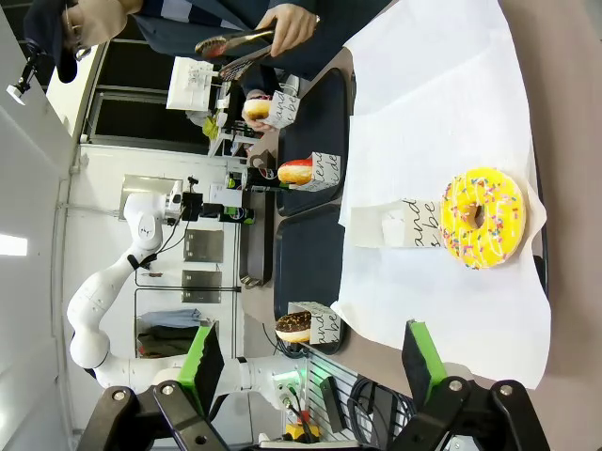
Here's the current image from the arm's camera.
sensor-to-spot at pixel (x=296, y=431) distance: 94.7 centimetres.
the spot at pixel (x=499, y=103) depth: 28.6 centimetres.
viewer distance to the spot at pixel (x=386, y=197): 44.0 centimetres.
camera-to-spot at pixel (x=386, y=266) distance: 43.7 centimetres.
